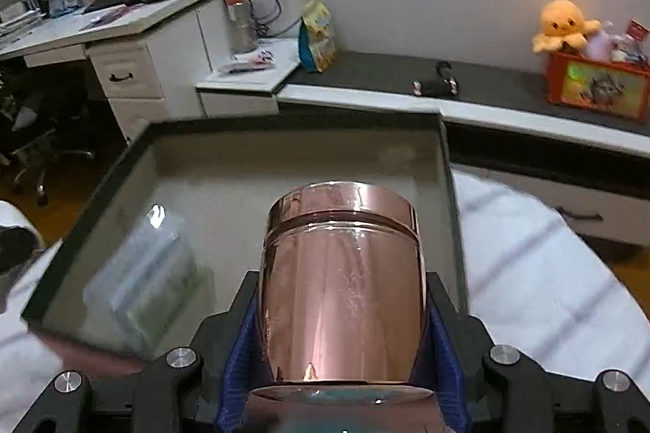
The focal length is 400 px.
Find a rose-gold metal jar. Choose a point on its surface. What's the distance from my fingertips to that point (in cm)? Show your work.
Where the fingertips would meet: at (342, 293), depth ≈ 12.9 cm
Rose-gold metal jar: at (341, 319), depth ≈ 8.2 cm
Forward = object depth − fingertip depth = 8.2 − 12.9 = -4.7 cm
Right of the fingertips ≈ -0.1 cm
Down from the fingertips ≈ -0.7 cm
Distance = √(forward² + right² + down²) = √((-4.7)² + (-0.1)² + (-0.7)²) = 4.8 cm
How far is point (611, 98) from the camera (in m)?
0.91
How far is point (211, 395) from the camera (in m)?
0.07
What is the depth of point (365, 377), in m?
0.08
